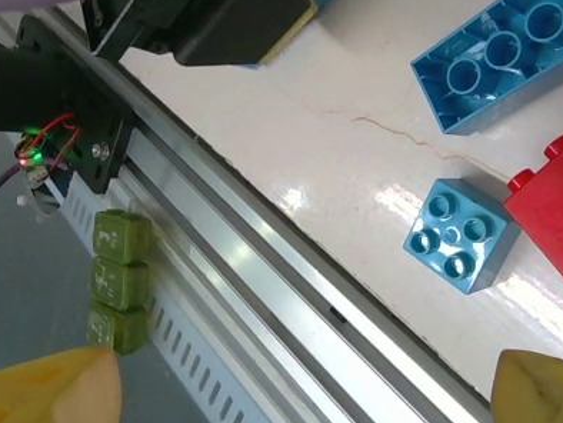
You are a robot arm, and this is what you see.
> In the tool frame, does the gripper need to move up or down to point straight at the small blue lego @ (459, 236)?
down
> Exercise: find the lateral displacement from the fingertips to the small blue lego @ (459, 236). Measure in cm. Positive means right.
5.6
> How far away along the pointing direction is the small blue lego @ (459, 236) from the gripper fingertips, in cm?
10.4
